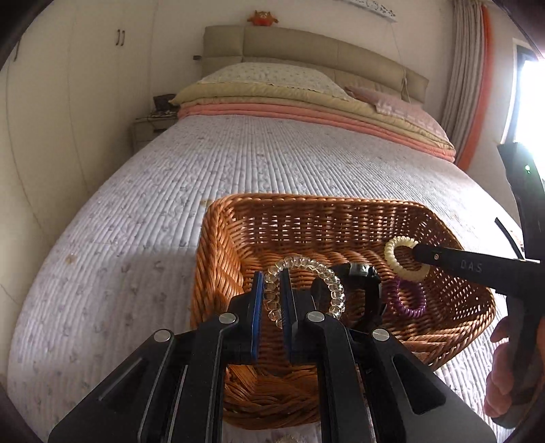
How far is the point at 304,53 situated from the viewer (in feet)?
3.54

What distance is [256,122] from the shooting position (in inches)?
28.42

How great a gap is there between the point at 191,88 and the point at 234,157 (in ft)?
2.09

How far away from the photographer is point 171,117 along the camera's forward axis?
1152 mm

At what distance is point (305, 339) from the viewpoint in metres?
0.07

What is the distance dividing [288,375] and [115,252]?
0.22 metres

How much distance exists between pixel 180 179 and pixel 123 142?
4.144ft

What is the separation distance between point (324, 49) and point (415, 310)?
1619 millimetres

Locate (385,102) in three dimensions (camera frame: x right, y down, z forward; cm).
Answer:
(60.9, -66.7, 87.2)

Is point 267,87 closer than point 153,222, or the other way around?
point 153,222

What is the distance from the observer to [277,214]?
0.681 ft

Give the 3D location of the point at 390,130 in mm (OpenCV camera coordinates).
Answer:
(635, -514, 919)

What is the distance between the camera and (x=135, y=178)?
12.98 inches

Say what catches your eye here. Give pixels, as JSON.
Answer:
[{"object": "clear spiral coil hair band", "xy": [327, 276]}]

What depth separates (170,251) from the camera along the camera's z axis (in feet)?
0.70

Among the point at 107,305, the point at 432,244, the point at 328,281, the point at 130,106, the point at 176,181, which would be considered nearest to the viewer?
the point at 328,281

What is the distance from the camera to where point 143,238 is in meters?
0.22

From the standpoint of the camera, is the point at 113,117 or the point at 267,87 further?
the point at 113,117
